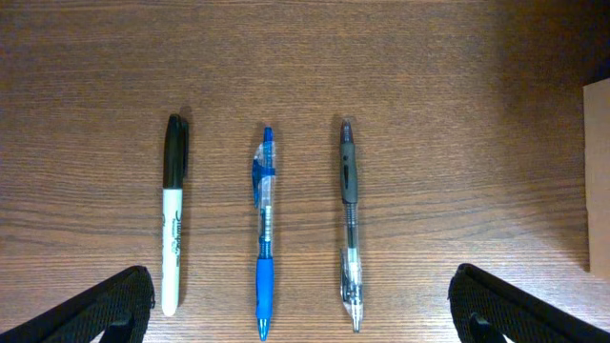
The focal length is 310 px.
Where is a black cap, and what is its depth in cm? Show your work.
Pixel: (176, 133)
Endpoints: (174, 188), (177, 115)
Span in the image = sqrt((177 - 174)**2 + (188 - 115)**2) = 73 px
Real span ~ 5.0 cm
Depth = focal length * real span / span in the image = 310 * 5.0 / 73 = 21.2 cm
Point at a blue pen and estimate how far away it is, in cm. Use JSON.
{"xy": [263, 163], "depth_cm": 20.9}
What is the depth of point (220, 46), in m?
0.219
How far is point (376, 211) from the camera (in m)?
0.216
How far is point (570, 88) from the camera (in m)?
0.217
